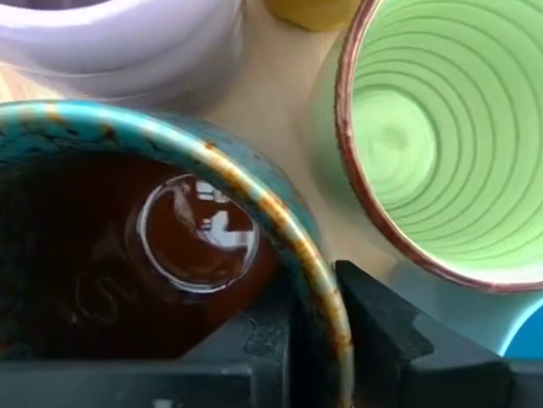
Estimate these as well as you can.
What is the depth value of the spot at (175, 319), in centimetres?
Roughly 15.5 cm
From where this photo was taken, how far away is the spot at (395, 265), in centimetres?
Roughly 19.8 cm
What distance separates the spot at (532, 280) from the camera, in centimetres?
Roughly 9.3 cm
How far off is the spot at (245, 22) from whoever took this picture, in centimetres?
Roughly 18.8 cm
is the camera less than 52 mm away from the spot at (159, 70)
No
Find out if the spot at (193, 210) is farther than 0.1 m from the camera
Yes
